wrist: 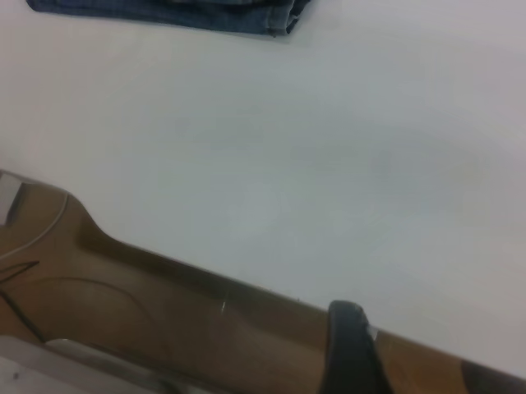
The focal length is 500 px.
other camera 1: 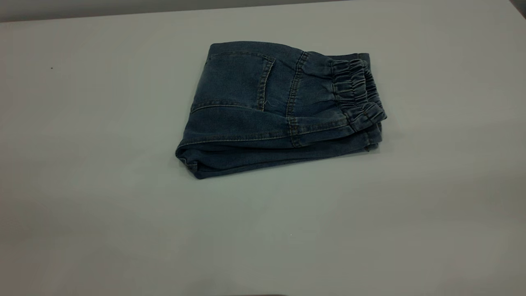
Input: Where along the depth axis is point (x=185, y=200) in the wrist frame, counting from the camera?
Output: ~0.396 m
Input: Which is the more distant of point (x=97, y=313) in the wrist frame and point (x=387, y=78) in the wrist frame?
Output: point (x=97, y=313) in the wrist frame
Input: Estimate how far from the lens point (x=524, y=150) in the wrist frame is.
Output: ~0.382 m
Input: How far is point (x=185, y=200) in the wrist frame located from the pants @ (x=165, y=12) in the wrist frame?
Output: ~0.169 m
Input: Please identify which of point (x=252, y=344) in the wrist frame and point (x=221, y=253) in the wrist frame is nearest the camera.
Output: point (x=221, y=253) in the wrist frame
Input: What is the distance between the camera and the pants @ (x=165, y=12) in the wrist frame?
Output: ~0.435 m
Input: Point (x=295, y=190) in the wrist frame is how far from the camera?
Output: ~0.391 m
